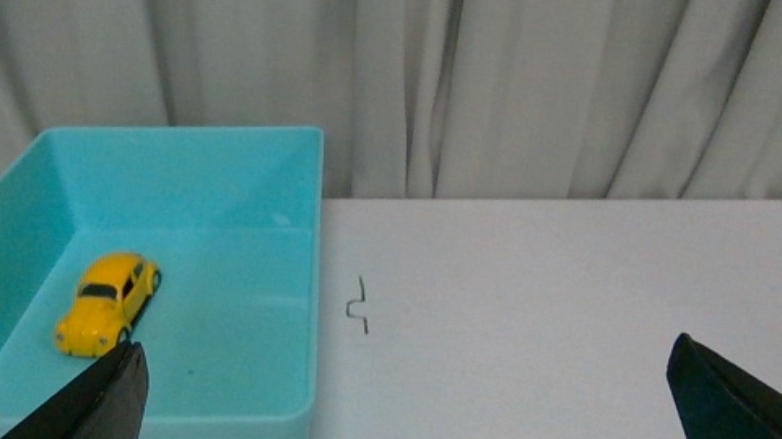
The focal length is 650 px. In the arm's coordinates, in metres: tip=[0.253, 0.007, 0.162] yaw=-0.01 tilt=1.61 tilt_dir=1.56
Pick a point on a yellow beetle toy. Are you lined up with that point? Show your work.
Yellow beetle toy: pixel (108, 303)
Where the gripper would land if lowered straight down: below the image
Gap right in the image ≈ -0.162 m
Gap up in the image ≈ 0.284 m
Image right, in the arm's axes = (cos(yaw), sin(yaw)) = (cos(-0.01), sin(-0.01)) = (1.000, -0.010)
Image up, in the arm's axes = (-sin(yaw), cos(yaw)) = (0.010, 1.000)
Move = gap right × image right + gap up × image up = -0.162 × (1.000, -0.010) + 0.284 × (0.010, 1.000) = (-0.159, 0.286) m
Goal = tip + move = (0.253, 0.007) + (-0.159, 0.286) = (0.094, 0.293) m
Distance to move = √((-0.159)² + 0.286²) = 0.327 m
Lined up (within 0.02 m)? 0.327 ≥ 0.02, so no
